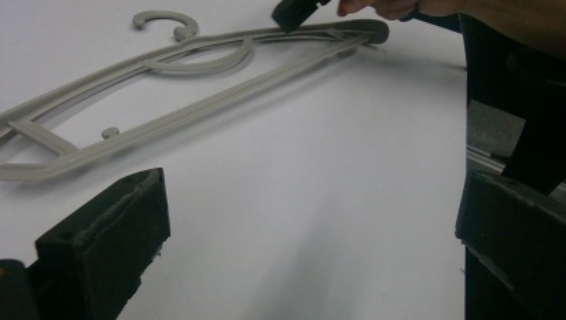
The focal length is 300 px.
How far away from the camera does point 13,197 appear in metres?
0.17

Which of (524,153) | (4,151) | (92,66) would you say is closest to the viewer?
(4,151)

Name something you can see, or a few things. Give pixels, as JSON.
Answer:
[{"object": "hanger", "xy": [201, 83]}]

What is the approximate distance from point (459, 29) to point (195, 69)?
0.41 m

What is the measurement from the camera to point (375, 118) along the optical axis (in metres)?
0.28

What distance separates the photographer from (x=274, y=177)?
21.3 centimetres

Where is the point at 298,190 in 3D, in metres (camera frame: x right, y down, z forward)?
(0.011, 0.021, 0.209)

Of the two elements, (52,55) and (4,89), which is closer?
(4,89)

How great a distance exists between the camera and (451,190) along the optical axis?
0.761 ft

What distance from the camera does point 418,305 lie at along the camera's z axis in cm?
16.8

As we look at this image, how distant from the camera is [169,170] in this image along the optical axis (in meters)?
0.20

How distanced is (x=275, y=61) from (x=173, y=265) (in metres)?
0.23

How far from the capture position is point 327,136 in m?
0.25

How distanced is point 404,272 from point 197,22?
326mm

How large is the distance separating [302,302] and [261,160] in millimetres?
102

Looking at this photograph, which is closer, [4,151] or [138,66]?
[4,151]

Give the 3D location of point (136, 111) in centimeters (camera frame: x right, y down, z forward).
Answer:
(-11.5, -3.8, 23.5)

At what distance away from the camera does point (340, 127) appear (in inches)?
10.30
